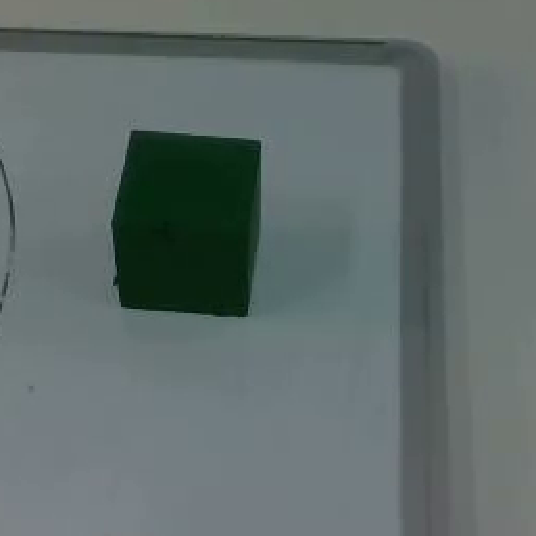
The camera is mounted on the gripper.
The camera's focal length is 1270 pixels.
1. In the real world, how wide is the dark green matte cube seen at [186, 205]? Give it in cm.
5.1 cm
